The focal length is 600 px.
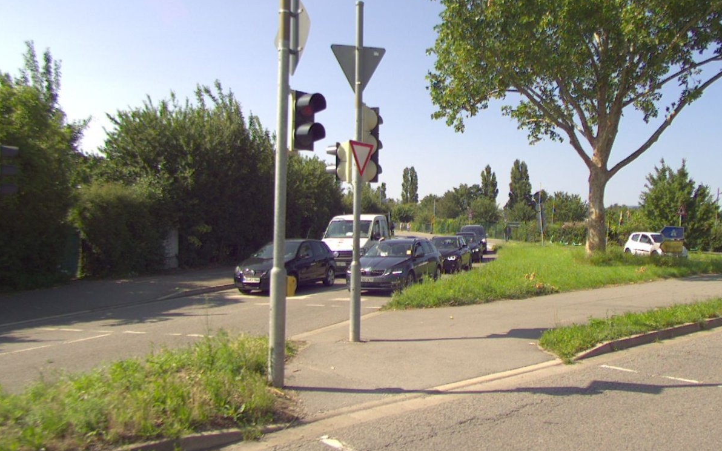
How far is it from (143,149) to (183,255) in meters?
3.77

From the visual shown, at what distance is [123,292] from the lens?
16077mm

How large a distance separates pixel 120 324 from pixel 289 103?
7590mm

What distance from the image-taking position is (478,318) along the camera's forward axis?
35.6 feet

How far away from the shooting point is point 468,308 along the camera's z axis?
12398mm

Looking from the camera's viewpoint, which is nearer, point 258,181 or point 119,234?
point 119,234

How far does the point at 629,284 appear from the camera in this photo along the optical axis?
1668 centimetres

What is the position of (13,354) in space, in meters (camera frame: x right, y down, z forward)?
(-4.95, 1.78, 8.89)

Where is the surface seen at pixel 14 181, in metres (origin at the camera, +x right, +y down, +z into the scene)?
(-7.83, -0.94, 14.21)

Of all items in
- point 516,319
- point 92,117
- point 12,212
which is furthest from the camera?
point 92,117

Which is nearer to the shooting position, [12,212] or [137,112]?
[12,212]

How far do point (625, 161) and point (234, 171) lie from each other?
14.7m

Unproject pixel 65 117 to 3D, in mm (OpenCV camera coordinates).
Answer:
(-10061, -3539, 21299)

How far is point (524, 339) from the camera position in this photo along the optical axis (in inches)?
343

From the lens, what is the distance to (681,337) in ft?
29.5

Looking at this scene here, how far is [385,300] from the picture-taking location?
47.8ft

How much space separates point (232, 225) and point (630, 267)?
48.6ft

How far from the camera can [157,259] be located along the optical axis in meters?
19.7

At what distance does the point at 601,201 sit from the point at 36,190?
714 inches

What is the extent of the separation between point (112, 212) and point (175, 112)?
207 inches

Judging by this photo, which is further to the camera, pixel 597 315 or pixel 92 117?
pixel 92 117

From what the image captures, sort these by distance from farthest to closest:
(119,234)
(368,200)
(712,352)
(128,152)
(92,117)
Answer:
(368,200)
(128,152)
(119,234)
(92,117)
(712,352)

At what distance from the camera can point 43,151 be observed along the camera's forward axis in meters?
16.1
